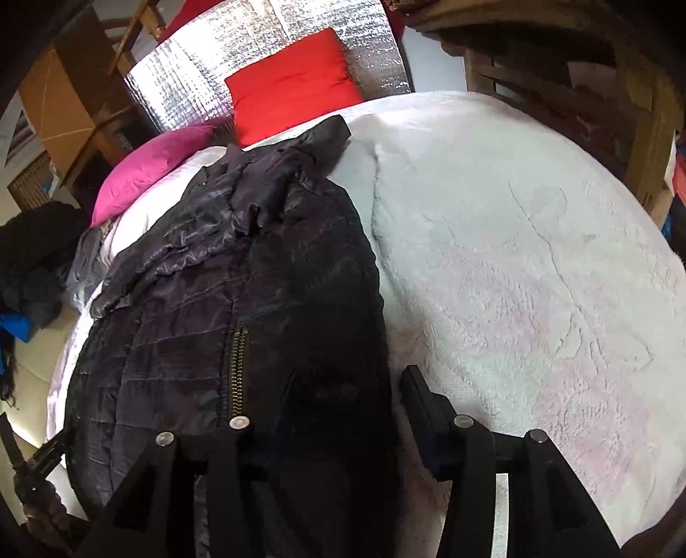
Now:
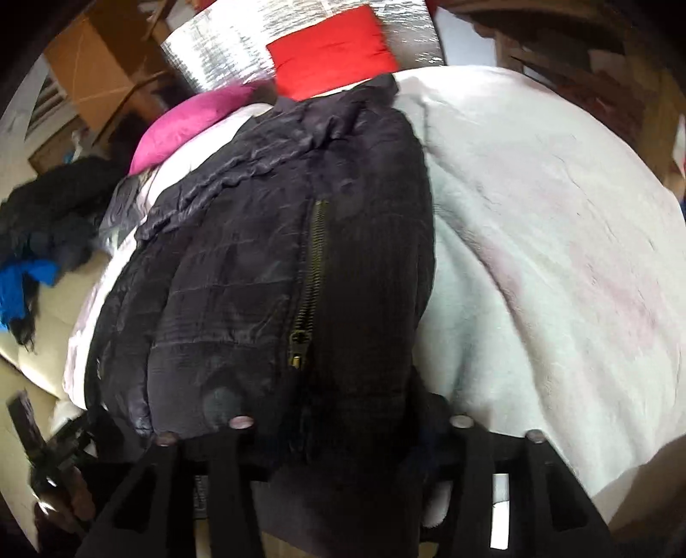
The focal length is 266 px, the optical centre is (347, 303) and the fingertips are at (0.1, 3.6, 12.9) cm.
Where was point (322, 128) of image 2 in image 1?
[244, 218]
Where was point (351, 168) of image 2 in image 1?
[277, 275]
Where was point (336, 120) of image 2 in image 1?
[258, 208]
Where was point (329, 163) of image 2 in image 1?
[254, 266]
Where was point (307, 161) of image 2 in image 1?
[233, 257]
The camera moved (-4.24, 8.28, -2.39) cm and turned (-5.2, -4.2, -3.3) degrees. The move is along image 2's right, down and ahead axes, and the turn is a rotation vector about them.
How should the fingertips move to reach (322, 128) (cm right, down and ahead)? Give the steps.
In image 1: (244, 218)
Lens distortion: too large to triangulate
Depth by eye ≈ 23.3 cm
Right of the camera ≈ -2.6 cm
Down from the camera ≈ -18.2 cm
From the fingertips = (right, down, depth) - fingertips = (-2.6, -18.2, 23.3) - (0.1, 3.6, 12.9) = (-2.7, -21.8, 10.4) cm
Between the fingers? no
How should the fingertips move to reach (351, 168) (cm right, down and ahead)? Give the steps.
In image 1: (277, 275)
Lens distortion: too large to triangulate
Depth by eye ≈ 21.1 cm
Right of the camera ≈ 0.4 cm
Down from the camera ≈ -11.7 cm
From the fingertips = (right, down, depth) - fingertips = (0.4, -11.7, 21.1) - (0.1, 3.6, 12.9) = (0.3, -15.3, 8.2) cm
Between the fingers? no
